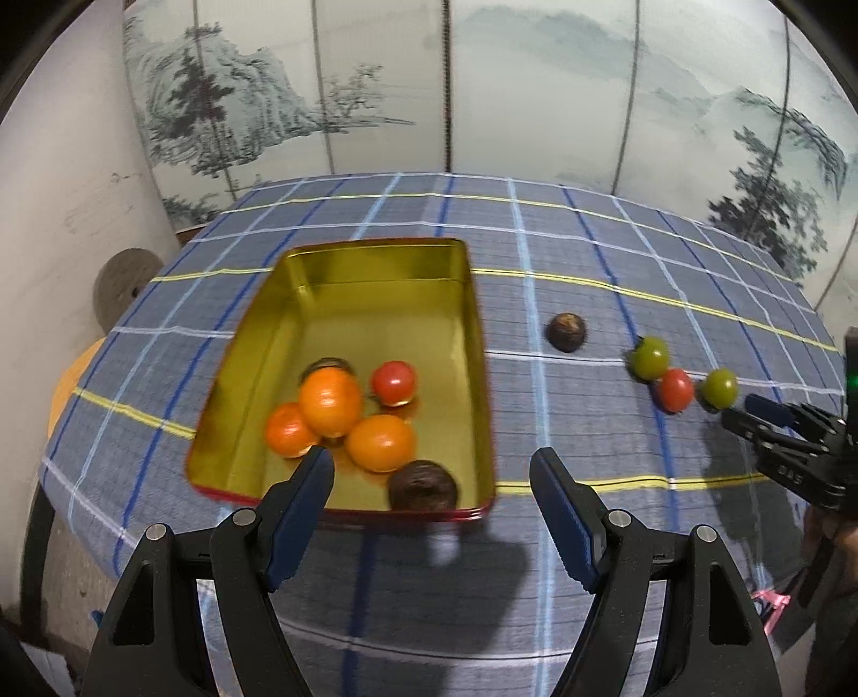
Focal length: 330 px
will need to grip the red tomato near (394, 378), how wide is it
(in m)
0.030 m.

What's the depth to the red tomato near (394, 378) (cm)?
21.5 cm.

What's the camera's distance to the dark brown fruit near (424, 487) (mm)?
165 mm.

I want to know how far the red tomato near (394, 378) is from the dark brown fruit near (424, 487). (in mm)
77 mm.

